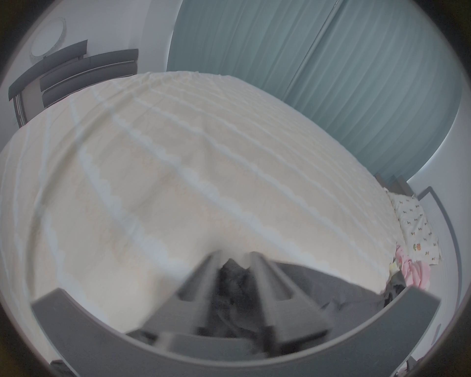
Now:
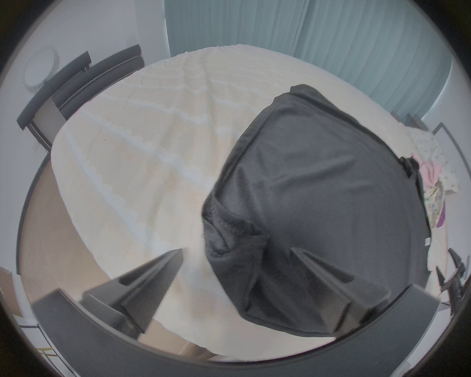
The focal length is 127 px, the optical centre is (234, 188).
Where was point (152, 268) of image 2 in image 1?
on the gripper
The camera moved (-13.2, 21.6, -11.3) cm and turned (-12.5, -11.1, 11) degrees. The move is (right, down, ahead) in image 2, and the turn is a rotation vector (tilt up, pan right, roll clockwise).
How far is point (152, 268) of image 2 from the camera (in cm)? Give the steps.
Match in image 1: it moves with the camera, so can't triangulate
Estimated depth ≈ 6.2 cm
